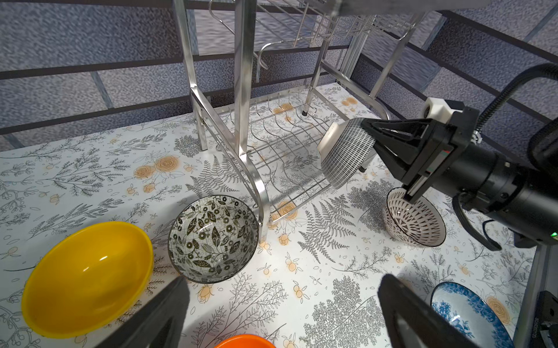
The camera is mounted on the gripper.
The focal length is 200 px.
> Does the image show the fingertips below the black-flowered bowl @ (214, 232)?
Yes
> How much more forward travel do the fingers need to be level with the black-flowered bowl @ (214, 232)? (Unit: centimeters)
Approx. 18.0 cm
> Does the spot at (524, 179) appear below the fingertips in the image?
No
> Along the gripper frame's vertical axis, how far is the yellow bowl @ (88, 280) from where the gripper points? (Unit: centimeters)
Down by 13.3 cm
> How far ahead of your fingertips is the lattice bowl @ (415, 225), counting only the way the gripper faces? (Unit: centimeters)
Approx. 25.5 cm
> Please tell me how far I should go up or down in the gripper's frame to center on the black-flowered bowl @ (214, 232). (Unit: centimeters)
Down by 13.7 cm
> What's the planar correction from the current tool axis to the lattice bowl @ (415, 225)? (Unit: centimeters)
Right by 27.8 cm and down by 18.7 cm
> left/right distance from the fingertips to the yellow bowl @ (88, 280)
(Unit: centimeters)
Left by 24.0 cm
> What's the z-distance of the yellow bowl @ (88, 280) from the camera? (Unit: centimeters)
Approx. 24.2 cm
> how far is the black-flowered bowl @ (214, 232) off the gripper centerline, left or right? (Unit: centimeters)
Left by 11.0 cm
